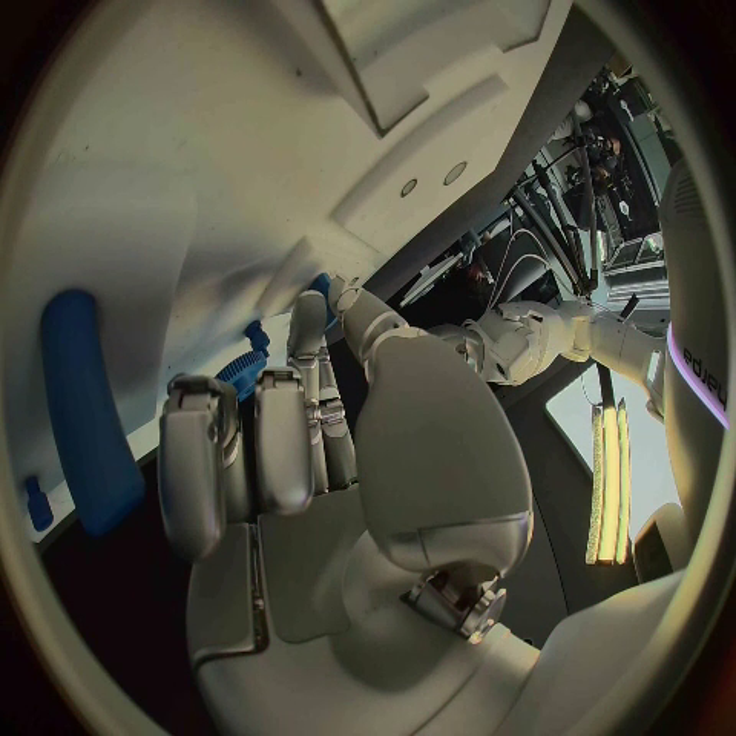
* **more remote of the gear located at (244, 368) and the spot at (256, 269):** the gear located at (244, 368)
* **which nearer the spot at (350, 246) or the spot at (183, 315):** the spot at (183, 315)
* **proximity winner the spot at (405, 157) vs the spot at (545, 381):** the spot at (405, 157)
